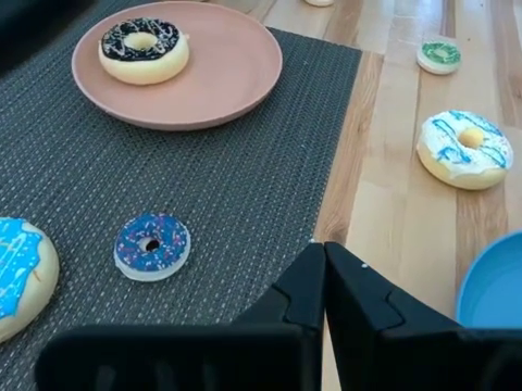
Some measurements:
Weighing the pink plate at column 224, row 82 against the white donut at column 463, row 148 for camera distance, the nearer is the white donut.
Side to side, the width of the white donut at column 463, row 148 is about 0.08 metres.
